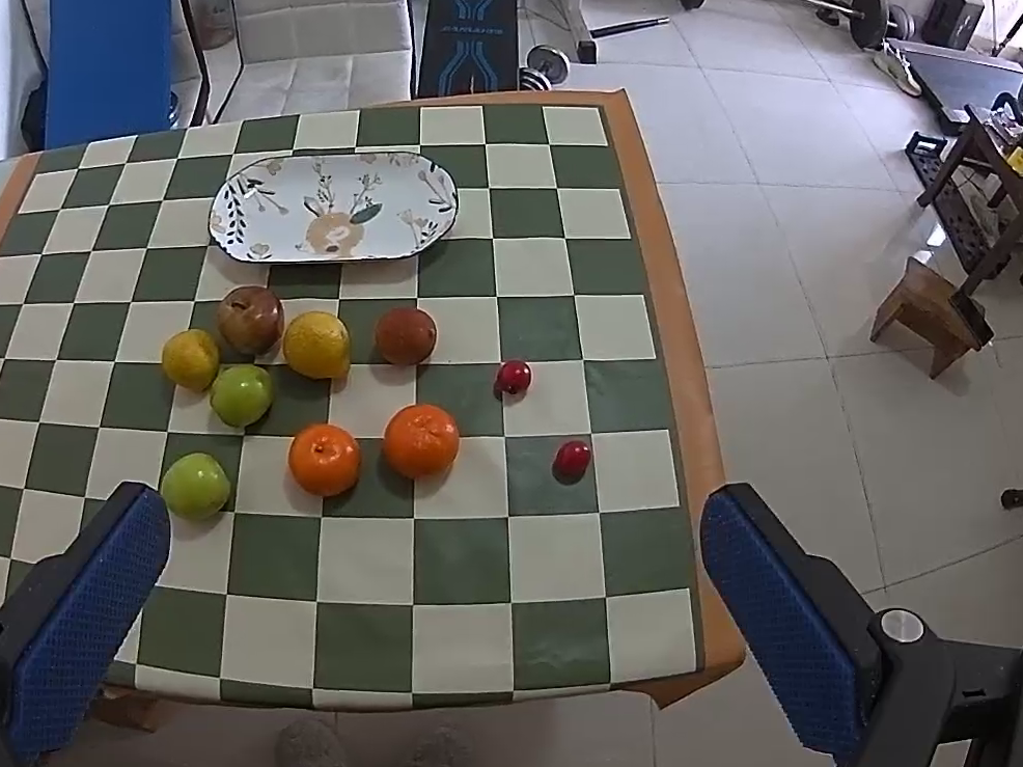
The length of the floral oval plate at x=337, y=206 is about 28.1 centimetres.
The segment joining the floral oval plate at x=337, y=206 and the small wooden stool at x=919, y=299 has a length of 143.9 centimetres.
